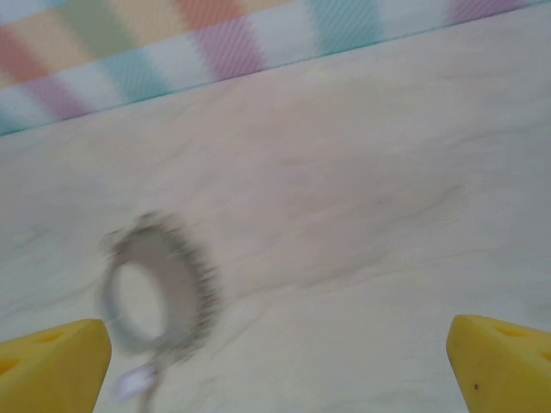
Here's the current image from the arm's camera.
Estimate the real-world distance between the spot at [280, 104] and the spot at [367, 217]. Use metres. It comes to 0.215 m.
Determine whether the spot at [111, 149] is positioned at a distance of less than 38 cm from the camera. no
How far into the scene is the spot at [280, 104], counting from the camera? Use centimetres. 46.9 cm, roughly.
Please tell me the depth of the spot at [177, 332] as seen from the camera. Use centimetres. The camera is 34.6 cm from the spot at [177, 332].
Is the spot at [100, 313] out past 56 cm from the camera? no
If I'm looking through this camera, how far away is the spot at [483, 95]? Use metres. Somewhere near 0.374 m.
